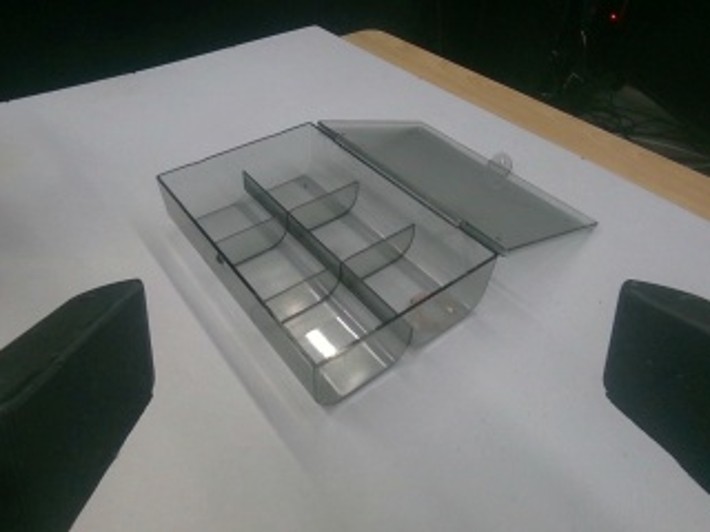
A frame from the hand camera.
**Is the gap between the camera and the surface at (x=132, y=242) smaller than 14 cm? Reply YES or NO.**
NO

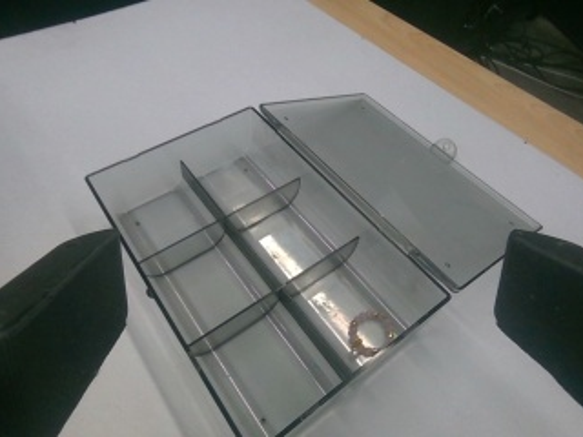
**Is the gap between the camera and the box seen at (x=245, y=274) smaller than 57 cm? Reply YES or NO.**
YES

